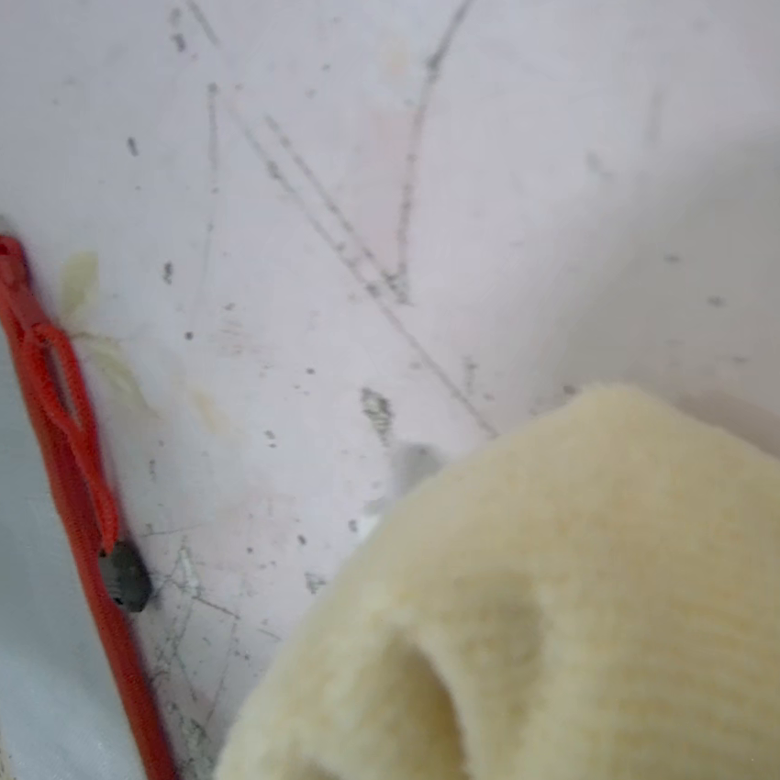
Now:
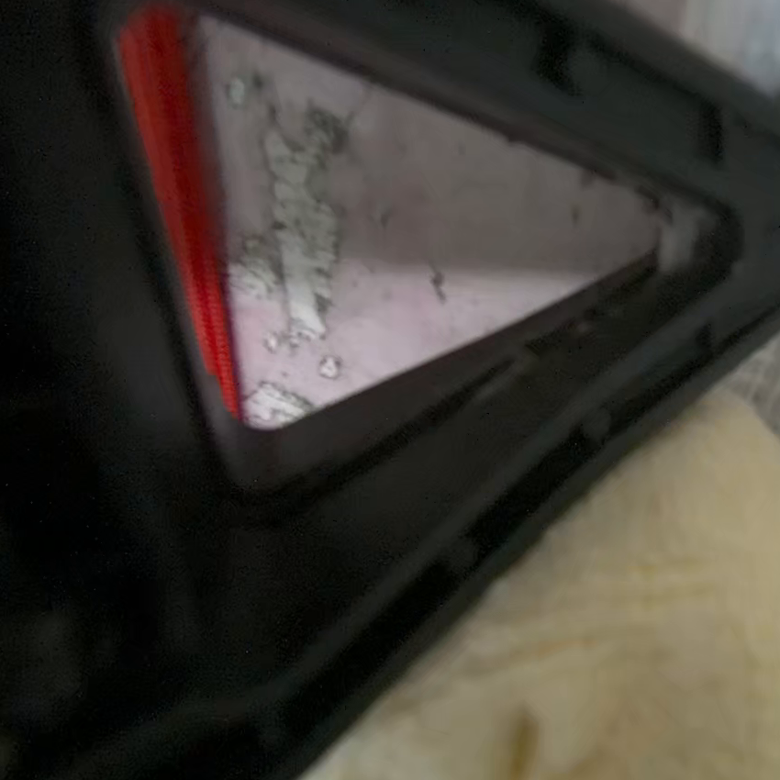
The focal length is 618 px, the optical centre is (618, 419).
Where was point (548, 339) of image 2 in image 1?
moved
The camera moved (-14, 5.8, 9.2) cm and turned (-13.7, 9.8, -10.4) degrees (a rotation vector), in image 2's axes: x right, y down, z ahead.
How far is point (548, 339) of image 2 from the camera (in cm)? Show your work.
In image 1: it moved, so can't triangulate
Estimated depth ≈ 6.8 cm
